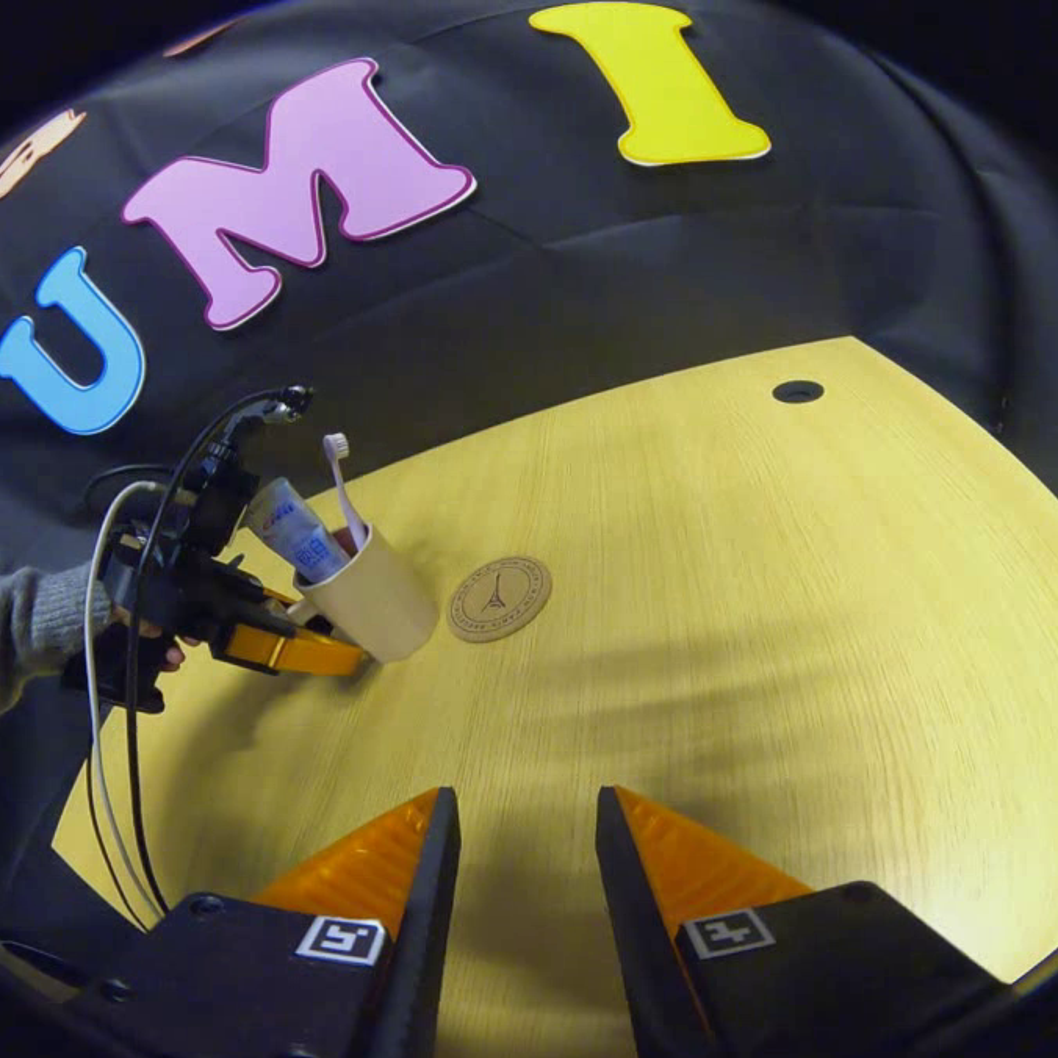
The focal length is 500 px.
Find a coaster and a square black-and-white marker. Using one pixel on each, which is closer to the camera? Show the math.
Coaster: pixel (500, 597), depth ~ 38.9 cm
Square black-and-white marker: pixel (340, 938), depth ~ 6.6 cm
Compare the depths: 6.6 < 38.9
Closer: square black-and-white marker
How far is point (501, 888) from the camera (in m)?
0.215
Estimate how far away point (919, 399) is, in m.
0.324
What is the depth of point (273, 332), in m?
0.487
